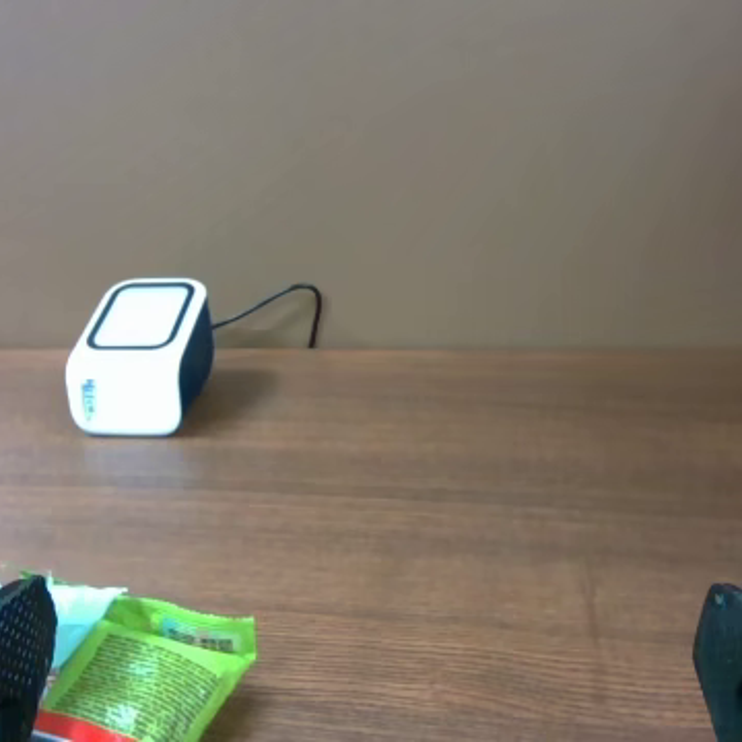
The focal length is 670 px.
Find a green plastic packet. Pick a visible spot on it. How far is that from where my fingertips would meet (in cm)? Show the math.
Where the fingertips would meet: pixel (373, 614), depth ≈ 9.5 cm
Green plastic packet: pixel (159, 662), depth ≈ 26.8 cm
Forward = object depth - fingertip depth = 26.8 - 9.5 = 17.3 cm
Right of the fingertips ≈ -8.7 cm
Down from the fingertips ≈ 8.4 cm
Straight-line distance = sqrt(forward^2 + right^2 + down^2) = sqrt(17.3^2 + (-8.7)^2 + 8.4^2) = 21.1 cm
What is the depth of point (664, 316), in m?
0.596
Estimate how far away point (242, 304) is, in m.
0.638
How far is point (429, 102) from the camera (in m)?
0.539
